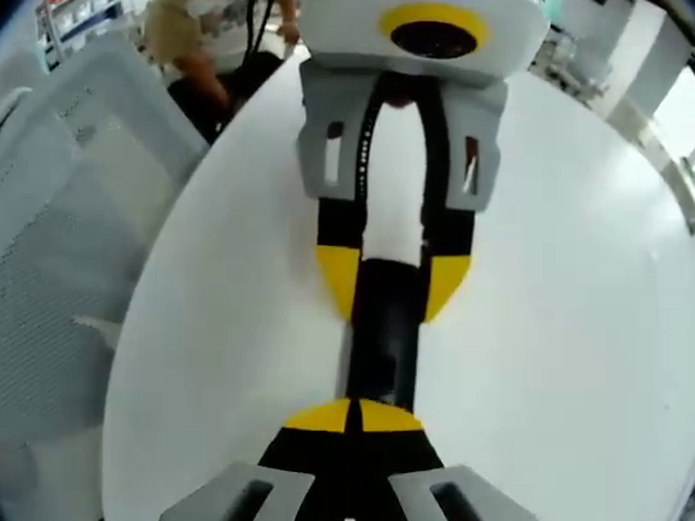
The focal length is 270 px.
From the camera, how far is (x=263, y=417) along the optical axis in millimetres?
130

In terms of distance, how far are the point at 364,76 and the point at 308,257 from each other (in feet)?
0.373

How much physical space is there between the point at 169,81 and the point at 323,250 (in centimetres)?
109.0

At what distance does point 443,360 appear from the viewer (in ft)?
0.495

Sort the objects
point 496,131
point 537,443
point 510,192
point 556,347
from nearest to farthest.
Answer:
point 496,131, point 537,443, point 556,347, point 510,192

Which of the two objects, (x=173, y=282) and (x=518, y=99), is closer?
(x=173, y=282)

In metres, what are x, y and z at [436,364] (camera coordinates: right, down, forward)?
(0.054, 0.063, 0.150)

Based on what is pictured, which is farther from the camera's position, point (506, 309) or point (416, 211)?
point (416, 211)

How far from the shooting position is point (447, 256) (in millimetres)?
126

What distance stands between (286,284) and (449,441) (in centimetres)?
14.1

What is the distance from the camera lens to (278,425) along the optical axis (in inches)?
5.09

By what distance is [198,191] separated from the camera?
0.192 meters

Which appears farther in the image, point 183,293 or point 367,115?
point 183,293

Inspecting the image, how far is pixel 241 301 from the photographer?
158 mm

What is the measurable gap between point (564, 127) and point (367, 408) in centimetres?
50.3

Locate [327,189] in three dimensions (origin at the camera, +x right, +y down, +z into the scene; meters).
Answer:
(-0.009, -0.032, 0.118)

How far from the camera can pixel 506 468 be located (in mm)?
119

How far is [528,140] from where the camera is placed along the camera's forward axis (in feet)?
0.863

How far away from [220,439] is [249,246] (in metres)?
0.125

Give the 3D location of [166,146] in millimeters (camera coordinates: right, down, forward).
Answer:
(-162, -104, 190)

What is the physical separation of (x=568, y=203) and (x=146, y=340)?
40.5 centimetres

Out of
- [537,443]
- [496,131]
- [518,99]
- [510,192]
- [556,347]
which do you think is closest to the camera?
[496,131]

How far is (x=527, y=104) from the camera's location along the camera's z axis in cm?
31.4
